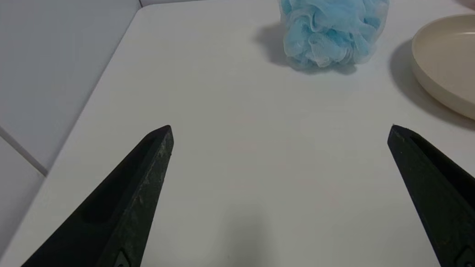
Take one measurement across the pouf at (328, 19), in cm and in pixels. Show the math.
True size ~ 12.2 cm
Edge pixels: (282, 23), (387, 15)
Size in the image = sqrt((387 - 282)**2 + (23 - 15)**2) = 105 px
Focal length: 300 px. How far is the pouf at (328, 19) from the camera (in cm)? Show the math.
Distance = focal length * true size / size in the image = 300 * 12.2 / 105 = 34.9 cm
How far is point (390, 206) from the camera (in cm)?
25.9
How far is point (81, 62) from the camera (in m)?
0.394
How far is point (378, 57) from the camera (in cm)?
39.1
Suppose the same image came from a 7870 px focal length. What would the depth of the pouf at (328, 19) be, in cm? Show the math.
Distance = focal length * true size / size in the image = 7870 * 12.2 / 105 = 914.4 cm
